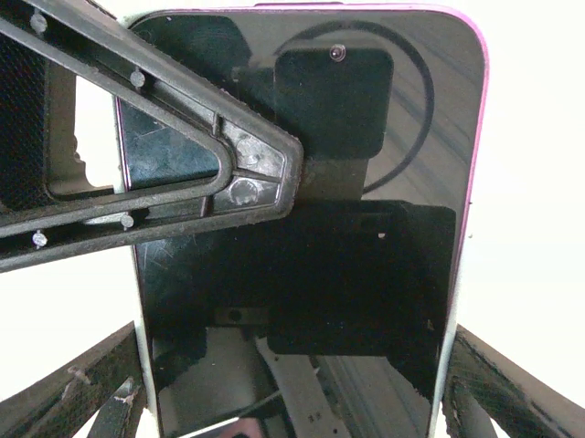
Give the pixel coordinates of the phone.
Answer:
(366, 274)

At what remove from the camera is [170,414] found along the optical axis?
0.294 ft

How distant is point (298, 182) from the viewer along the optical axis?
73 mm

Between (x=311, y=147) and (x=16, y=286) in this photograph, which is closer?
(x=311, y=147)

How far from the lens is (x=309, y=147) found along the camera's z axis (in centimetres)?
7.3

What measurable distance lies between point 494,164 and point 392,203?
0.214 m

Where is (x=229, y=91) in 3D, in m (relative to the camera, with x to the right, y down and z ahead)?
(-0.012, -0.024, 0.070)

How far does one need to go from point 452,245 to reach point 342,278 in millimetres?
24

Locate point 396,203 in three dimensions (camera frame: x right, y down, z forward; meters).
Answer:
(0.022, -0.003, 0.075)

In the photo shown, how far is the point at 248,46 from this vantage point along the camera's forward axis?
6.8 cm

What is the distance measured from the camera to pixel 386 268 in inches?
3.08

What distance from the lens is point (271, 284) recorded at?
3.15 inches

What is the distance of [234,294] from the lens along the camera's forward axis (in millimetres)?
80

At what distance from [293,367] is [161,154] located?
0.185 feet

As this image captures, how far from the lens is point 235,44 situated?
0.222 feet

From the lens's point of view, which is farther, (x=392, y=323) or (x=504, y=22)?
(x=504, y=22)

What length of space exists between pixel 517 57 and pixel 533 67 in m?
0.014
